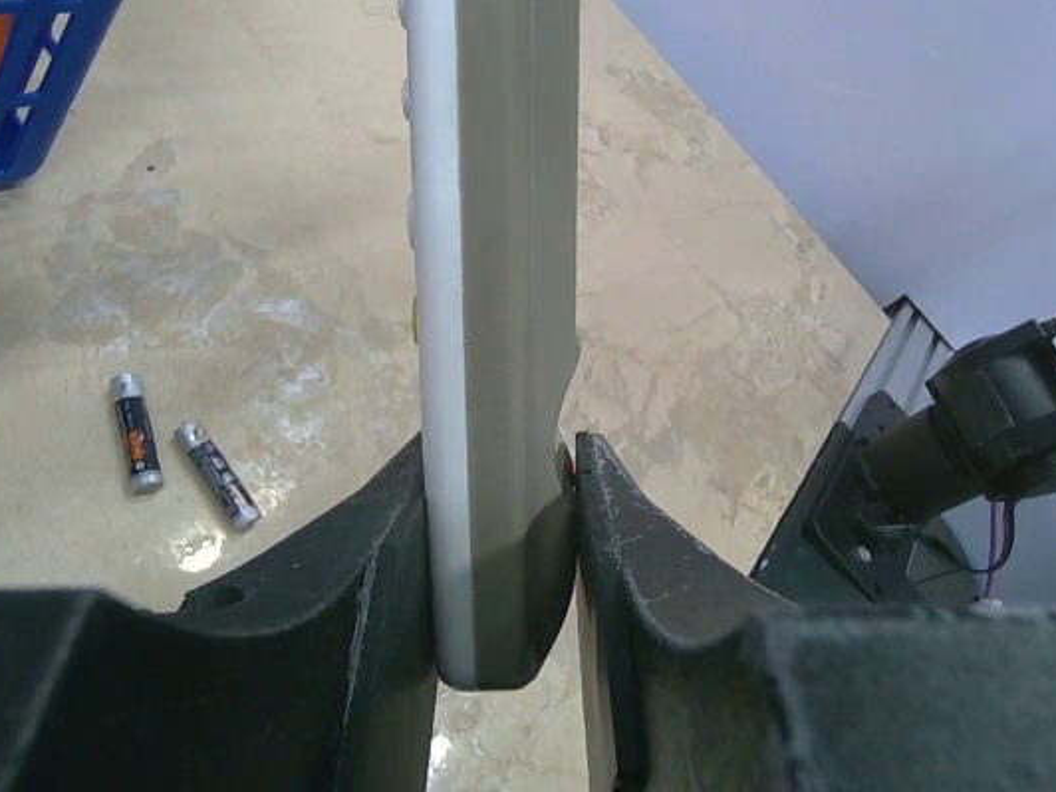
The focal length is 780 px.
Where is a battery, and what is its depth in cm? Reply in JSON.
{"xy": [207, 455], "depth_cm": 27.0}
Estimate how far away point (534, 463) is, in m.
0.10
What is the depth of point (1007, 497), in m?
0.45
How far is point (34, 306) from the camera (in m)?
0.27
